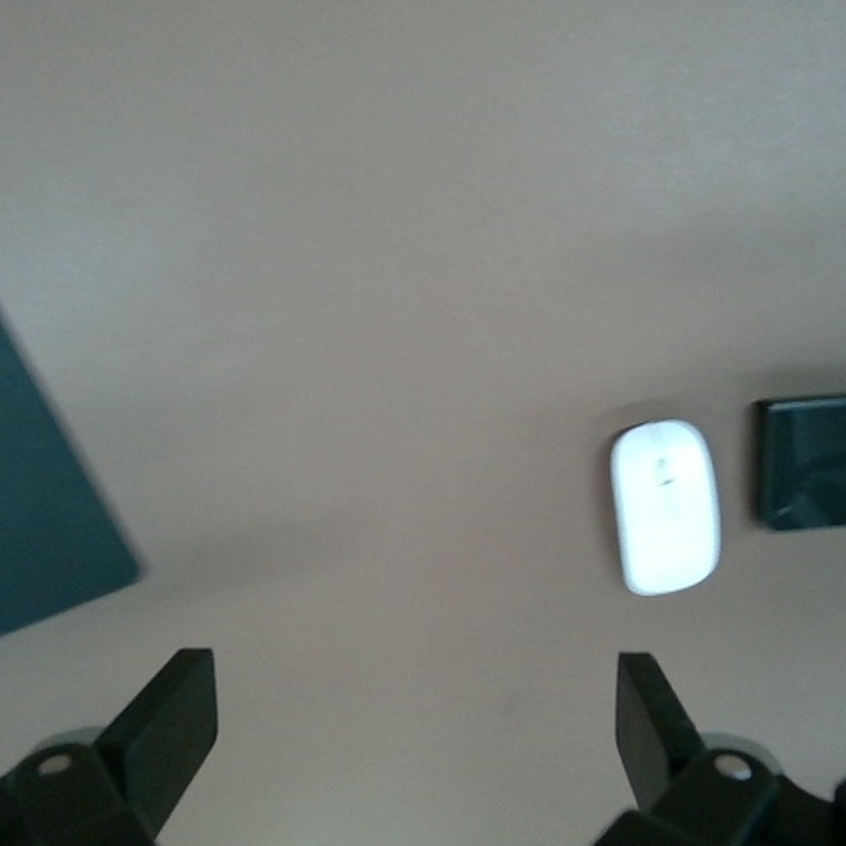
Input: I want to know the distance between the gripper fingertips and the white mouse. Tell me briefly.
Output: The straight-line distance between the gripper tips and the white mouse is 27.8 cm.
